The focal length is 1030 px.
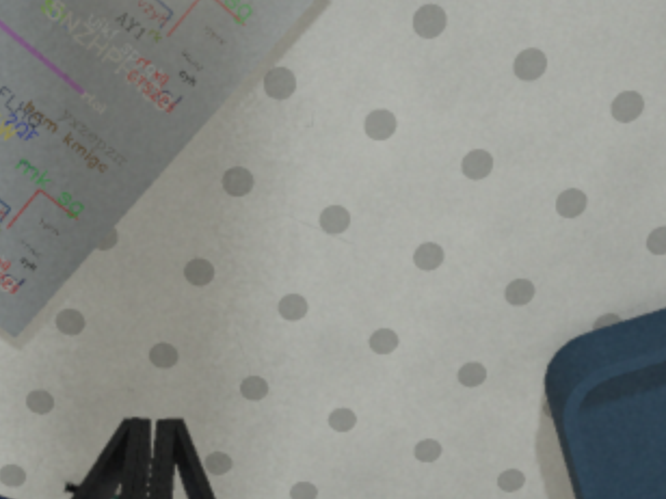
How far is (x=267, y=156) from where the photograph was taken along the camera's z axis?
36.5cm

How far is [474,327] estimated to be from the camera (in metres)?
0.397

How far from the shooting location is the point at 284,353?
0.395 metres

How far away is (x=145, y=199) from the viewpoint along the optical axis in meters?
0.367

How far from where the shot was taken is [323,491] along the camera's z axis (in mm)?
420

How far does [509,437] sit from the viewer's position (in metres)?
0.417

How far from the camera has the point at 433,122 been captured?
36.6cm

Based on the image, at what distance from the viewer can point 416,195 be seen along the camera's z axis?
0.375 m
